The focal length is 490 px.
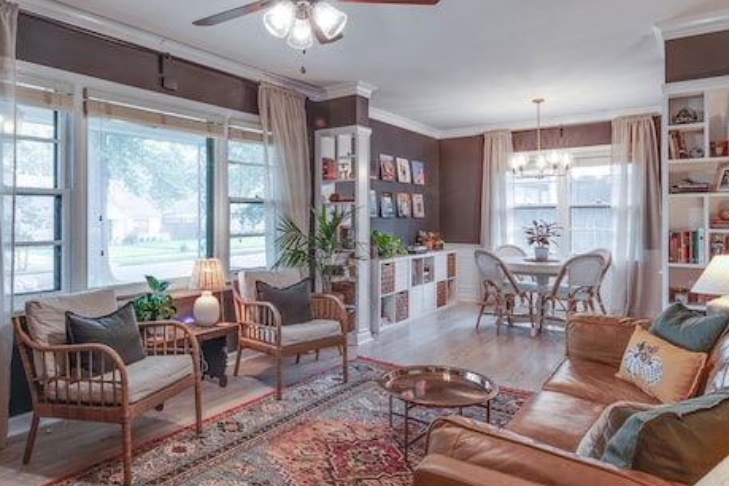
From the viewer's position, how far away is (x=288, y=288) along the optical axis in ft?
12.9

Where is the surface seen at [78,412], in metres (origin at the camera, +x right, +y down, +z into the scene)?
(-1.45, 0.85, 2.43)

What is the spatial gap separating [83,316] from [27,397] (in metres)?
0.71

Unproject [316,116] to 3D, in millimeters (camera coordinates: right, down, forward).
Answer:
(-510, -1331, 5099)

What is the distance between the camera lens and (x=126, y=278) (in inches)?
138

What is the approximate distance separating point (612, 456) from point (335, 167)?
13.4ft

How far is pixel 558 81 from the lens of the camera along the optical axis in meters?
5.02

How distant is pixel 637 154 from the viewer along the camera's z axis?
20.3 feet

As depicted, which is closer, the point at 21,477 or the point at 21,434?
the point at 21,477

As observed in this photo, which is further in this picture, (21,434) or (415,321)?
(415,321)

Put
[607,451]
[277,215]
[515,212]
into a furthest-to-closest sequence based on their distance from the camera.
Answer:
1. [515,212]
2. [277,215]
3. [607,451]

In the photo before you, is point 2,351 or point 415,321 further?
point 415,321

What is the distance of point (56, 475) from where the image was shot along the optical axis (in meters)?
2.38

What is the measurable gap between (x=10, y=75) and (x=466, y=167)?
6.00 metres

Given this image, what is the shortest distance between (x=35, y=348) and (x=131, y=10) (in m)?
2.14

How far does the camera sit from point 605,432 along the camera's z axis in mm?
1533

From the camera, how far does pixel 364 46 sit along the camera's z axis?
12.5 ft

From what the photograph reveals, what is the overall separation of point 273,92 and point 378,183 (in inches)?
81.2

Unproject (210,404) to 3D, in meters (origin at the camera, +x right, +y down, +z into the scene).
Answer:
(-1.04, 1.08, 3.31)

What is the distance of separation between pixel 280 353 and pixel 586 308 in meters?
3.87

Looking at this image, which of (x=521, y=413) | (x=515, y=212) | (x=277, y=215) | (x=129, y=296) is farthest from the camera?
(x=515, y=212)

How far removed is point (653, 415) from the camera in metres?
1.32

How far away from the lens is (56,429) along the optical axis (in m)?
2.88
